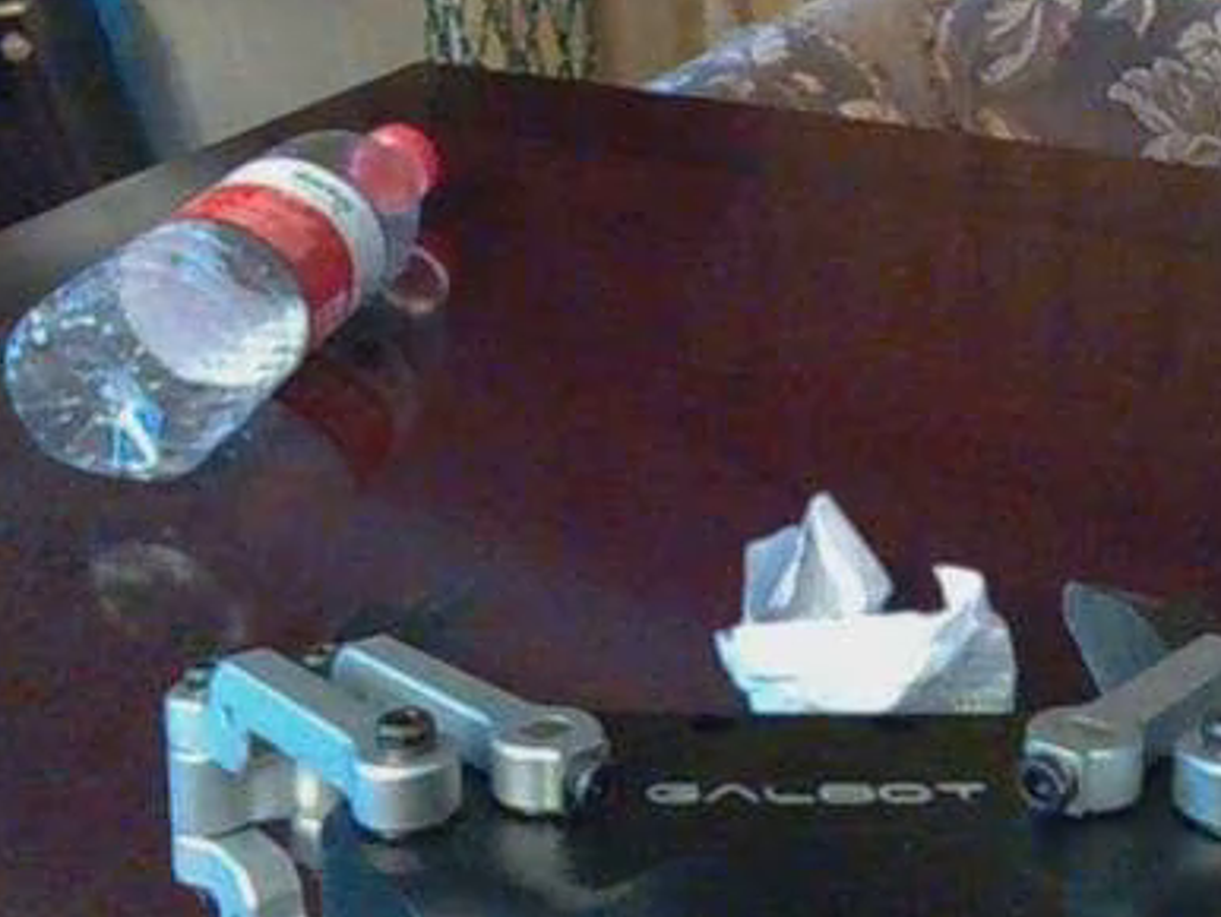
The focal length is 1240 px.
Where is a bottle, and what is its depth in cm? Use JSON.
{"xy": [219, 298], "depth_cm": 35.3}
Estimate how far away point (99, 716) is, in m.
0.285
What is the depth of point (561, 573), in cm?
31.6
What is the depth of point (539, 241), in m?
0.496
